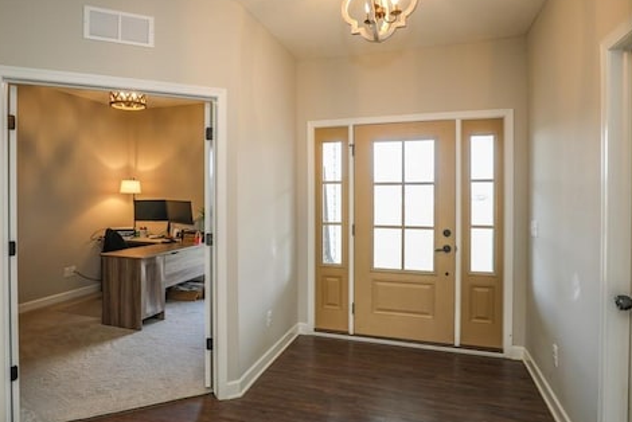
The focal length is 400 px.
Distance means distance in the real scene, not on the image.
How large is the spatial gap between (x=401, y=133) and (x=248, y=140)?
159cm

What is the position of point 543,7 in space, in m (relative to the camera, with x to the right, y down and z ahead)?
(1.62, -1.47, 2.99)

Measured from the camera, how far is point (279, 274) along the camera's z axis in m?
3.63

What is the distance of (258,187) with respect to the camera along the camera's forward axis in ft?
10.4

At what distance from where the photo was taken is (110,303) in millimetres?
4180

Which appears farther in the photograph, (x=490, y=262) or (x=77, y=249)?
(x=77, y=249)

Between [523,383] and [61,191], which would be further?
[61,191]

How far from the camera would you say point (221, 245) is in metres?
2.75

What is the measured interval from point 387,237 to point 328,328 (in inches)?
43.8

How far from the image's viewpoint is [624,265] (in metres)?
1.94

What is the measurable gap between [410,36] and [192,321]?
12.0 ft

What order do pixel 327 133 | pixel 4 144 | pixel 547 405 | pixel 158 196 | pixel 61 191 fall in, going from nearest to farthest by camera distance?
1. pixel 4 144
2. pixel 547 405
3. pixel 327 133
4. pixel 61 191
5. pixel 158 196

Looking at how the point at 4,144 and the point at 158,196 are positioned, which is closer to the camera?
the point at 4,144

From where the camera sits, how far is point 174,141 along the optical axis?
6.02m

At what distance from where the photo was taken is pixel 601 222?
202 centimetres

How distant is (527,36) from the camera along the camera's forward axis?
3.50 metres

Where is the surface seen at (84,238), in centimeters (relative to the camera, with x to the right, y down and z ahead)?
(-324, 38, 533)

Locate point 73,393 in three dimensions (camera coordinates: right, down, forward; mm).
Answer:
(-1734, 1297, 2746)

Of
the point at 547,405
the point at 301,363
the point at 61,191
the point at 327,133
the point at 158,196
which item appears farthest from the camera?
the point at 158,196

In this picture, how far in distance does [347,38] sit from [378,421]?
2983 mm

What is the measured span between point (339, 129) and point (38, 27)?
261 cm

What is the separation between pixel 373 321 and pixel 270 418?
1675 mm

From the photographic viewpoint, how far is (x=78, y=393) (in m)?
2.75
